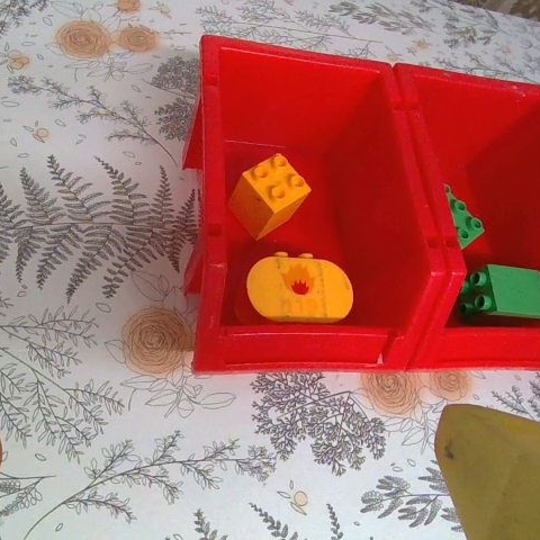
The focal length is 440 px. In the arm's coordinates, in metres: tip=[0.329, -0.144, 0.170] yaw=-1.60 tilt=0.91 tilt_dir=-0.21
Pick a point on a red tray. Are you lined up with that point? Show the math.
Red tray: at (378, 135)
Going straight down, the gripper lands at: (151, 458)
Error right in the image: about 0.122 m
Error up in the image: about 0.176 m
Image right, in the arm's axes = (cos(yaw), sin(yaw)) = (cos(-1.60), sin(-1.60)) = (-0.029, -1.000)
Image up, in the arm's axes = (-sin(yaw), cos(yaw)) = (1.000, -0.029)
Move = error right * image right + error up * image up = 0.122 * (-0.029, -1.000) + 0.176 * (1.000, -0.029) = (0.172, -0.127) m
New position = tip + move = (0.329, -0.144) + (0.172, -0.127) = (0.501, -0.271) m
Length of the move = sqrt(0.172^2 + (-0.127)^2) = 0.214 m
Lined up (within 0.02 m)? 0.214 >= 0.02, so no
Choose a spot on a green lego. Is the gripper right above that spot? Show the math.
Green lego: at (505, 291)
Going straight down, the gripper lands at: (151, 458)
Error right in the image: about 0.213 m
Error up in the image: about 0.092 m
Image right, in the arm's axes = (cos(yaw), sin(yaw)) = (cos(-1.60), sin(-1.60)) = (-0.029, -1.000)
Image up, in the arm's axes = (-sin(yaw), cos(yaw)) = (1.000, -0.029)
Move = error right * image right + error up * image up = 0.213 * (-0.029, -1.000) + 0.092 * (1.000, -0.029) = (0.086, -0.216) m
New position = tip + move = (0.329, -0.144) + (0.086, -0.216) = (0.415, -0.360) m
Length of the move = sqrt(0.086^2 + (-0.216)^2) = 0.232 m
Lined up (within 0.02 m)? 0.232 >= 0.02, so no
